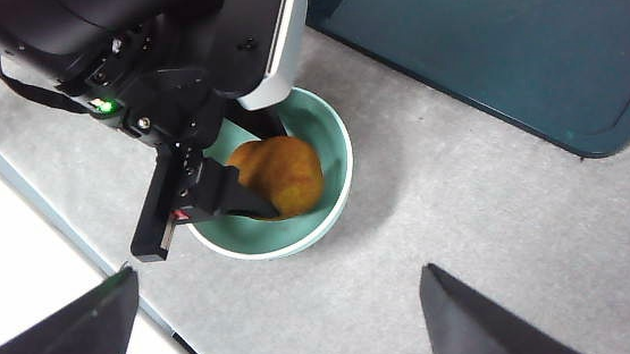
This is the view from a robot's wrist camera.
Question: What three-part shift, in the hand's frame, reaches the dark teal rectangular tray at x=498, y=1 (centimeters)?
Answer: 16.2 centimeters to the right, 4.4 centimeters up, 29.2 centimeters forward

Question: What's the horizontal offset of the bowl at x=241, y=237 from the tool tip in this view (centimeters)?
Answer: 2.6 centimeters to the left

Question: How far forward is the bowl, measured from the fingertips along where the gripper points (centimeters)?
Answer: 19.8 centimeters

